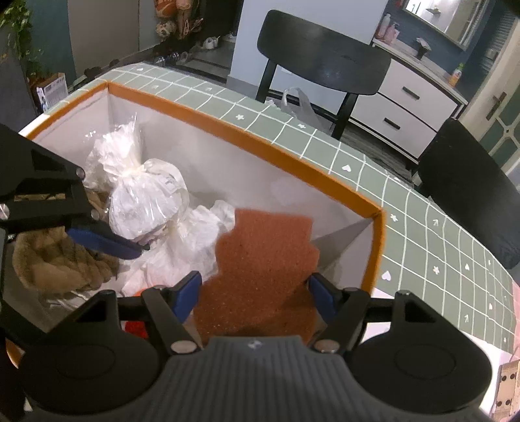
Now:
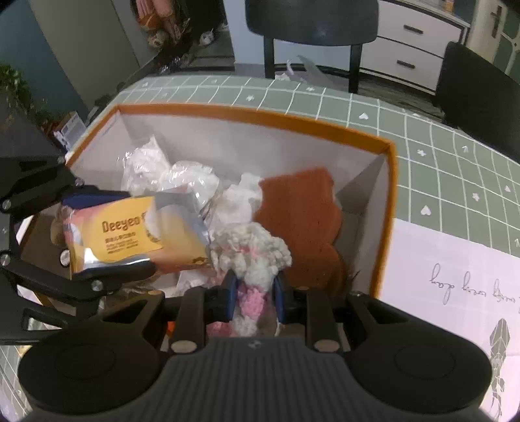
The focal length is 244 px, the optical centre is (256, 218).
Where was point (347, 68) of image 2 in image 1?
[335, 113]
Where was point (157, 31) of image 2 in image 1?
[168, 21]
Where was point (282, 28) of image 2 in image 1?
[290, 56]
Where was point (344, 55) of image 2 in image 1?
[335, 99]
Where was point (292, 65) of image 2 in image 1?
[287, 96]
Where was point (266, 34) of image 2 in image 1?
[271, 57]
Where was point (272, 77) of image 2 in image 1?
[263, 101]
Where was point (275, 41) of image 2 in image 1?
[278, 67]
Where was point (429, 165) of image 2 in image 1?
[399, 231]
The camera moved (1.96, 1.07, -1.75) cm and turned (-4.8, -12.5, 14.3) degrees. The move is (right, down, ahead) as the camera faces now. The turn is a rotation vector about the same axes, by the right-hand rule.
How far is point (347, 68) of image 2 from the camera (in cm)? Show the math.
Match in image 1: (335, 113)
Lens distortion: too large to triangulate
Depth ≈ 141.3 cm
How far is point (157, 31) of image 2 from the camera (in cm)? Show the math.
Match in image 1: (168, 21)
Lens distortion: too large to triangulate
Depth ≈ 183.7 cm
